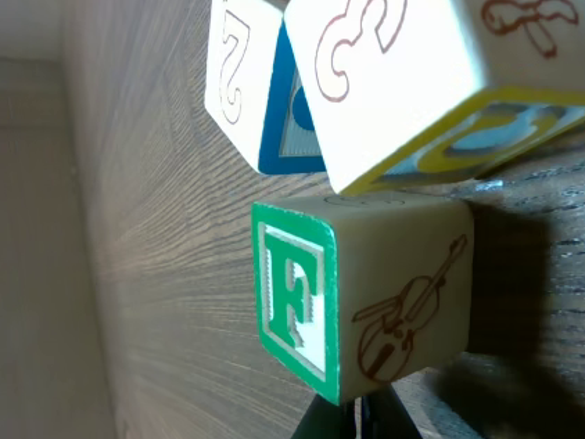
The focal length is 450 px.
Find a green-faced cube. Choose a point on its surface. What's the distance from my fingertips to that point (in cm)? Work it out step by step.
Where the fingertips would meet: at (356, 388), depth ≈ 9.5 cm
Green-faced cube: at (363, 258), depth ≈ 6.8 cm
Forward = object depth - fingertip depth = 6.8 - 9.5 = -2.7 cm
Right of the fingertips ≈ 0.1 cm
Down from the fingertips ≈ -3.0 cm
Distance = √(forward² + right² + down²) = √((-2.7)² + 0.1² + (-3.0)²) = 4.0 cm
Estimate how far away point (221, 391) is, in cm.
22.2
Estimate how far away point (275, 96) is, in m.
0.076
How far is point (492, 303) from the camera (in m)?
0.080
